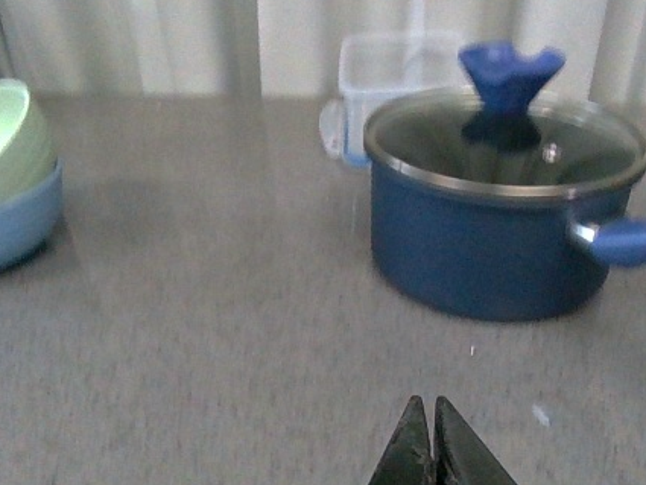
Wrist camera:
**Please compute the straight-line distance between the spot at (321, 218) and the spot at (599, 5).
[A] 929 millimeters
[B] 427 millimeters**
B

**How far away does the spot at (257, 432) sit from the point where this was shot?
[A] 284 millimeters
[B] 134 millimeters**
A

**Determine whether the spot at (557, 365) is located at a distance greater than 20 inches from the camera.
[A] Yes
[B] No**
B

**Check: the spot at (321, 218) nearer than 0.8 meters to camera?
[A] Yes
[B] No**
A

